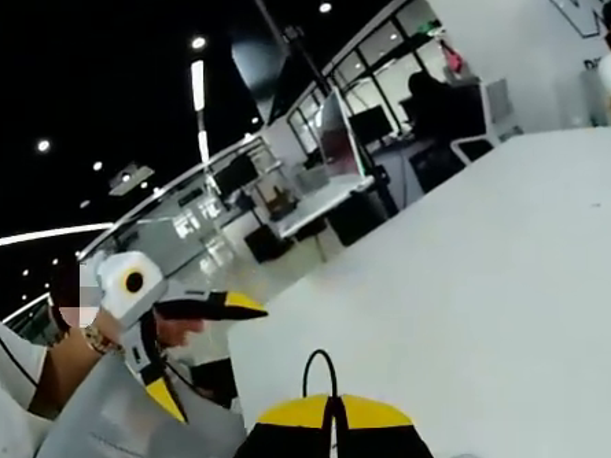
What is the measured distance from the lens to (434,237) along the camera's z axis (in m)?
0.494

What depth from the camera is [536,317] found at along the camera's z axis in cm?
21.2

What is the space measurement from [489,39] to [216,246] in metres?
4.772

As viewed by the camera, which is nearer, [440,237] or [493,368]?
[493,368]

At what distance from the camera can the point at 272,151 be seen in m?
5.022

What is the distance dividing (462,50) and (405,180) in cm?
124.8

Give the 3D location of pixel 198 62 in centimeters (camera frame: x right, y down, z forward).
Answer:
(-103.7, -157.6, 227.9)

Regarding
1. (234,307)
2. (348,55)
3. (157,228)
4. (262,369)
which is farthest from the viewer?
(157,228)

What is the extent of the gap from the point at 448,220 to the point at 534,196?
187 mm

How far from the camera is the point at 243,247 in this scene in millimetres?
3793

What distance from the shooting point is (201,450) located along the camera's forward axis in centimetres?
23.3

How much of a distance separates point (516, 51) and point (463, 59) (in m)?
0.475

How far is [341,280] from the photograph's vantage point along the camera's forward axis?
53.9 cm

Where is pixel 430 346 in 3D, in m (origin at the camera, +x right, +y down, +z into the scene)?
(0.132, 0.125, 0.270)

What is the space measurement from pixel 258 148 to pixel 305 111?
3.474ft

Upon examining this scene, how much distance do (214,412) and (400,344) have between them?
0.254 m

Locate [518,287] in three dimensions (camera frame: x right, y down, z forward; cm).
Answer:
(24.4, 6.4, 26.4)

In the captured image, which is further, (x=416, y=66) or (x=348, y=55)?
(x=348, y=55)

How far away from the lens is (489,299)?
0.278 meters

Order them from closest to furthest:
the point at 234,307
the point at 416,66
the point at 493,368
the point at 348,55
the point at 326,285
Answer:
the point at 493,368
the point at 234,307
the point at 326,285
the point at 416,66
the point at 348,55

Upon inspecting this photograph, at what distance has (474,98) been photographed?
1.731 meters

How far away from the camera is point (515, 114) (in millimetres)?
1569

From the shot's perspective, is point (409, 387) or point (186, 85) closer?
point (409, 387)
